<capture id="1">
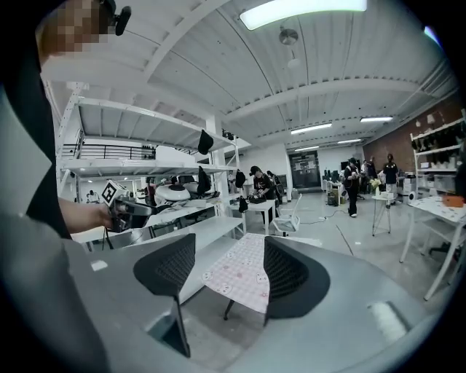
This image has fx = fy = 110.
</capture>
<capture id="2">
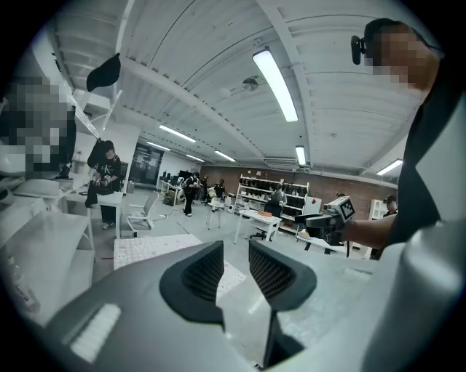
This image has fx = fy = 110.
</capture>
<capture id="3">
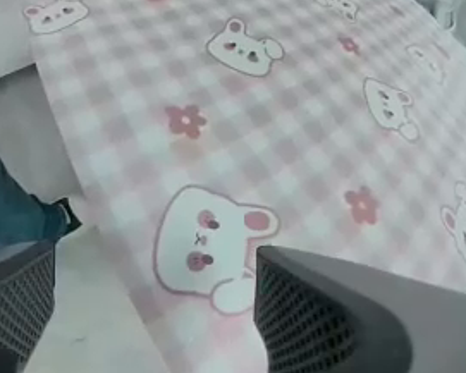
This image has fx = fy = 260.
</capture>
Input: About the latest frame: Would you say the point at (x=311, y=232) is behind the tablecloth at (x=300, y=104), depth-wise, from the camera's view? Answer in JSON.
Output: {"result": false}
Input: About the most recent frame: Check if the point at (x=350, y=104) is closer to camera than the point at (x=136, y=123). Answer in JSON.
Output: {"result": false}
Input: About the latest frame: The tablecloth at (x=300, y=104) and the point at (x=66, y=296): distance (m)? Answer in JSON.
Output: {"result_m": 0.78}
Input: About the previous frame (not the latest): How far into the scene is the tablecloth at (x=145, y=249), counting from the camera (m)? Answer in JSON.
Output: {"result_m": 0.58}
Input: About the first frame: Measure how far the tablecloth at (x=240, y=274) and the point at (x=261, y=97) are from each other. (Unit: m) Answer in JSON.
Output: {"result_m": 2.64}
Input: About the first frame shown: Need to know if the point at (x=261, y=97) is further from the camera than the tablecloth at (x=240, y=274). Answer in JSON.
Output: {"result": true}
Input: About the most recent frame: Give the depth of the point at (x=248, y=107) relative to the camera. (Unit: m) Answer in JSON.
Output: {"result_m": 0.23}
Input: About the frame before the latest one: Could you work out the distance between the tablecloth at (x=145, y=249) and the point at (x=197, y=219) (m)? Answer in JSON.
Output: {"result_m": 2.53}
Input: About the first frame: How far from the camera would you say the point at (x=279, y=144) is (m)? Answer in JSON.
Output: {"result_m": 4.26}
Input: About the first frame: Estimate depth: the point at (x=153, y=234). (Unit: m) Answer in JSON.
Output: {"result_m": 1.23}
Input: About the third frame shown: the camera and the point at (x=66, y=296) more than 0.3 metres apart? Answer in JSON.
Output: {"result": true}
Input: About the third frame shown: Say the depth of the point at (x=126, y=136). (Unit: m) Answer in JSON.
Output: {"result_m": 0.18}
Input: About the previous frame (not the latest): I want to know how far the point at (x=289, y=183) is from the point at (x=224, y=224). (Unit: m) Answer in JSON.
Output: {"result_m": 2.66}
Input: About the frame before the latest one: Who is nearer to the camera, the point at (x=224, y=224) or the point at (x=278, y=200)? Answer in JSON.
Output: {"result": "point at (x=278, y=200)"}
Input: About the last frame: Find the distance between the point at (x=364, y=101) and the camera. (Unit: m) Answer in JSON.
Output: {"result_m": 0.27}
